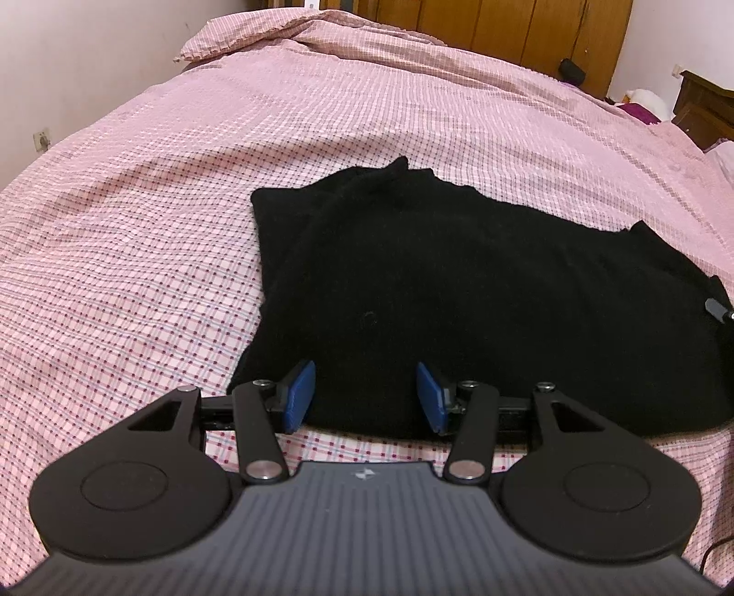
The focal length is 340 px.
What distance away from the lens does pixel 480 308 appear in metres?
0.19

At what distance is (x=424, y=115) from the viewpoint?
449 millimetres

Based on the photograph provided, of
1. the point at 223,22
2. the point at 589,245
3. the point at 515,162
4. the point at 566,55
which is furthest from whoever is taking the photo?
the point at 566,55

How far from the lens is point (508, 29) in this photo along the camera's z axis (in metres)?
1.91

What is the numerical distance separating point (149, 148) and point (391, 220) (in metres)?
0.30

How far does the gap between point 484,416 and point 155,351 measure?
17.5 centimetres

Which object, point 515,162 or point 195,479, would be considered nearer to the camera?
point 195,479

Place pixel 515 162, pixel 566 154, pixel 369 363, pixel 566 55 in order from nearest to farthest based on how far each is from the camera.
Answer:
pixel 369 363
pixel 515 162
pixel 566 154
pixel 566 55

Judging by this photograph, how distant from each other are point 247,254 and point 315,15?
0.89 m

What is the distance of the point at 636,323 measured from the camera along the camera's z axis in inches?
7.54

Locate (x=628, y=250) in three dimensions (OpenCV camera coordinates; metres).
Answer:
(0.272, -0.042, 0.281)

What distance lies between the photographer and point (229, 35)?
667 mm

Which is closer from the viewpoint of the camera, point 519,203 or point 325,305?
point 325,305

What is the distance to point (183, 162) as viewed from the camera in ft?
0.91

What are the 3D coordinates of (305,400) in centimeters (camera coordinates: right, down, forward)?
(-2.3, 4.1, 12.3)

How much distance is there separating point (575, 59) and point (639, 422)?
3089 mm

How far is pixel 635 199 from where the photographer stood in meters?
0.41

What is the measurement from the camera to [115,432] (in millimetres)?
62

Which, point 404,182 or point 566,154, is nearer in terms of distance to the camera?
point 404,182

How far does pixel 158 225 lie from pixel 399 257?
7.73 inches

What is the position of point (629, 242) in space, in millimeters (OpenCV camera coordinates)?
(293, -54, 301)

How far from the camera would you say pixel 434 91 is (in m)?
0.58

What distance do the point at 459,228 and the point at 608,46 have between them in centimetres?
317.2
